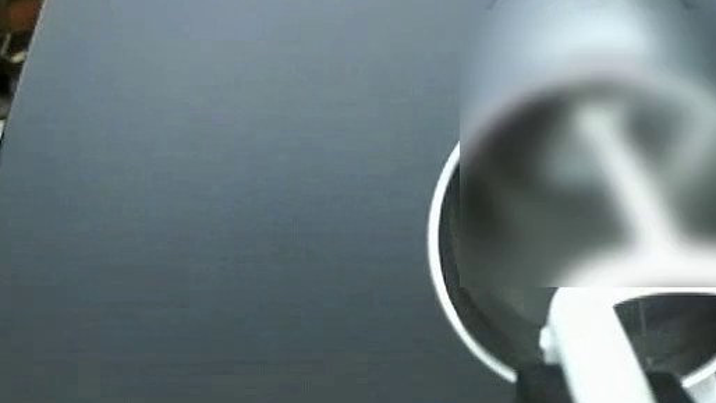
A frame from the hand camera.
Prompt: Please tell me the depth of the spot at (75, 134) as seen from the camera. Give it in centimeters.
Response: 50.9 centimeters.

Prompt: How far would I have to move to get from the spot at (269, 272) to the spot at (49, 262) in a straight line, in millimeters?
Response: 116 millimeters.

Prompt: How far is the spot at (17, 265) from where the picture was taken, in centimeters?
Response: 53.8 centimeters.

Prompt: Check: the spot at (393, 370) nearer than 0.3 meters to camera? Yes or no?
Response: No.

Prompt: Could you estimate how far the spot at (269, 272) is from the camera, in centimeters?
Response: 51.2 centimeters.

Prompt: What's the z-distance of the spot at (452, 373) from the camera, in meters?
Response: 0.510 meters.

